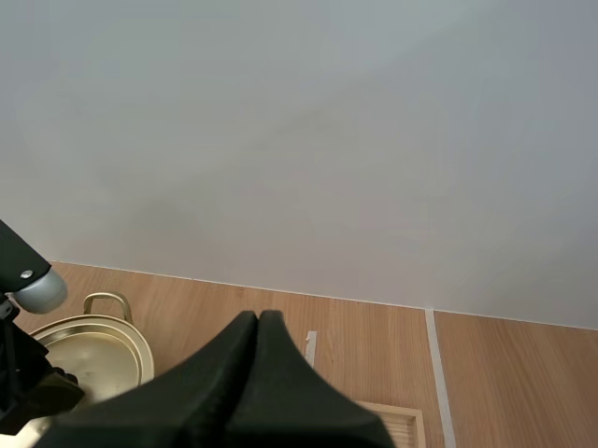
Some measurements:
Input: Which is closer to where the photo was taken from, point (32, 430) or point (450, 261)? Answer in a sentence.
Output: Looking at point (32, 430) and point (450, 261), what sits nearer the lens is point (32, 430).
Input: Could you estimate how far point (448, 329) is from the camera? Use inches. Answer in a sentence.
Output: The z-distance from the camera to point (448, 329) is 19.7 inches.
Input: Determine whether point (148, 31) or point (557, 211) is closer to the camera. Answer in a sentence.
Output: In the depth comparison of point (148, 31) and point (557, 211), the closer one is point (148, 31).
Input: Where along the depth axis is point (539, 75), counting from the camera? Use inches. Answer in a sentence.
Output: Looking through the camera, point (539, 75) is about 10.8 inches away.
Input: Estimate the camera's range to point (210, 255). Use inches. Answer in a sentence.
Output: Point (210, 255) appears at a camera distance of 19.6 inches.
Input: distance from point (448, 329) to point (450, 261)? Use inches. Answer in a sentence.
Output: Point (448, 329) and point (450, 261) are 4.6 inches apart.
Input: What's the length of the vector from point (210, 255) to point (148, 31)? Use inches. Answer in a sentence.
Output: distance from point (210, 255) to point (148, 31) is roughly 11.3 inches
